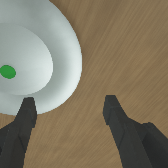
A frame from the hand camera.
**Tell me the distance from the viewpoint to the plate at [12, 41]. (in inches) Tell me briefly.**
Somewhere near 7.2 in.

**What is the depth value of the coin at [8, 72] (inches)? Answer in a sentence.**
I'd say 8.1 in.

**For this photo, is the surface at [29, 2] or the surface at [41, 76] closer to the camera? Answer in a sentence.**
It looks like the surface at [29, 2] is nearer.

